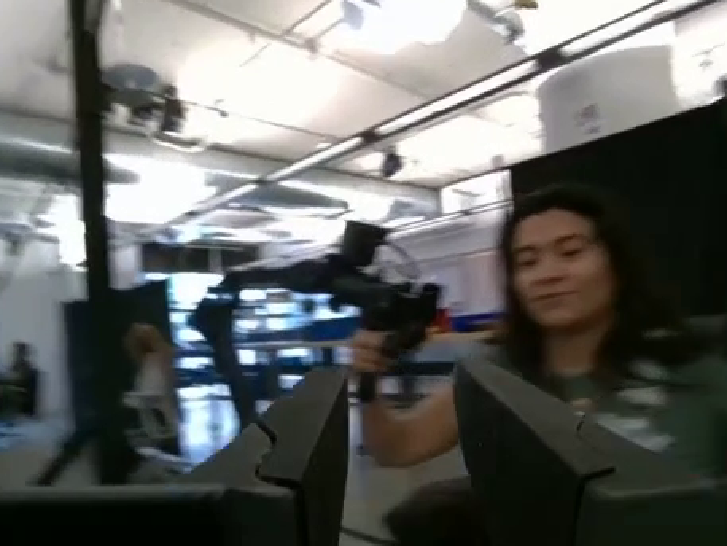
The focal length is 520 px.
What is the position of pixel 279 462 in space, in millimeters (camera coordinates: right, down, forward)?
(-10, 23, 62)

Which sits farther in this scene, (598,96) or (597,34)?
(597,34)

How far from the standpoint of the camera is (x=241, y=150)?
14.111 feet

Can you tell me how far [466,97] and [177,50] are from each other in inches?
68.63

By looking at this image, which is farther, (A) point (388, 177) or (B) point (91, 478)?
(A) point (388, 177)

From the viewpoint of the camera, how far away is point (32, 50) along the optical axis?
287.9cm

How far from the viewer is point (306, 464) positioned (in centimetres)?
6.3

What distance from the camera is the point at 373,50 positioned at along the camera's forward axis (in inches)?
127.16

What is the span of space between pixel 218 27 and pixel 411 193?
2443 mm

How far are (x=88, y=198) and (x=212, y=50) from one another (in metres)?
2.697

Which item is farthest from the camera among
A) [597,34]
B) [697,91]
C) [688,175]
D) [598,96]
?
[697,91]

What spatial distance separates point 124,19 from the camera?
274.7 centimetres

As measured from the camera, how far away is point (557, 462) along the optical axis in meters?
0.064

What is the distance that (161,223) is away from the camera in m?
4.525

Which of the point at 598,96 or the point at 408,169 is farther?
the point at 408,169

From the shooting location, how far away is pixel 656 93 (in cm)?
180.2

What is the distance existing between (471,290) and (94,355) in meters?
4.106

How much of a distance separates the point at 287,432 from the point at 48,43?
3.541 m

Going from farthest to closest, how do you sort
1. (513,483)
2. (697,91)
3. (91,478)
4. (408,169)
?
(408,169) > (697,91) > (91,478) > (513,483)

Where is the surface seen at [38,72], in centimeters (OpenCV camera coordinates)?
(-196.9, -121.5, 305.4)

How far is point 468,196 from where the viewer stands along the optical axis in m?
4.729

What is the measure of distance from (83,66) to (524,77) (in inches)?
99.02

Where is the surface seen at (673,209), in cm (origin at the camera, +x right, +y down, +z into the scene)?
(66.6, -13.6, 112.3)
